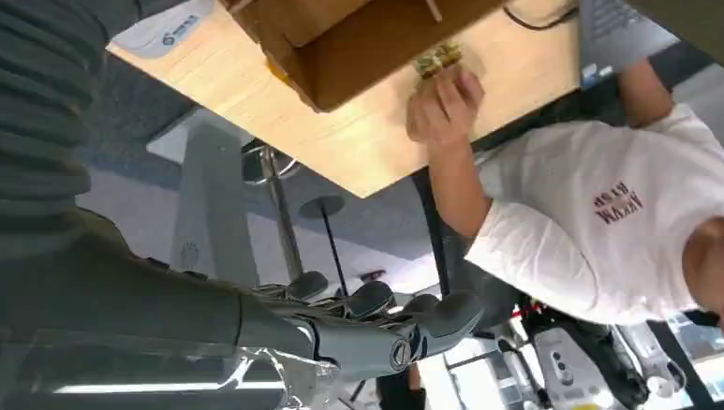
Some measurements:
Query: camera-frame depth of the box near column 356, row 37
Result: Approx. 275 mm
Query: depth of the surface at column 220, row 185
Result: Approx. 1483 mm
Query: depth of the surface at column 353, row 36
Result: Approx. 277 mm
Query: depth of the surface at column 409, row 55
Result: Approx. 252 mm
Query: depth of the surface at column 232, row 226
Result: Approx. 1425 mm
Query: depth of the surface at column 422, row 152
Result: Approx. 694 mm
